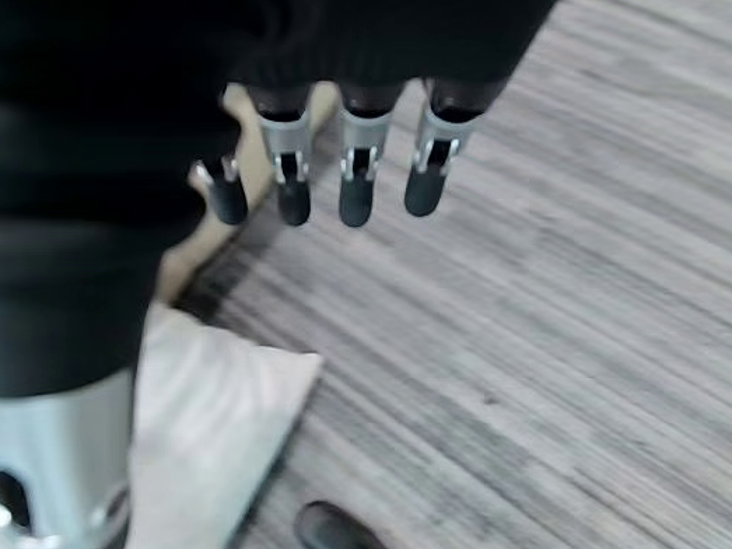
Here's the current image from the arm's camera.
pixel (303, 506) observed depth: 515 mm.
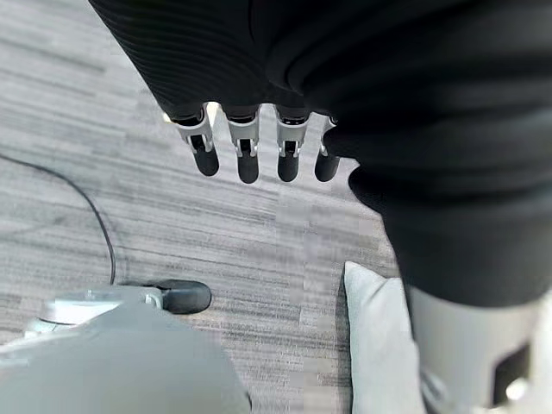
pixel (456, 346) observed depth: 65 mm.
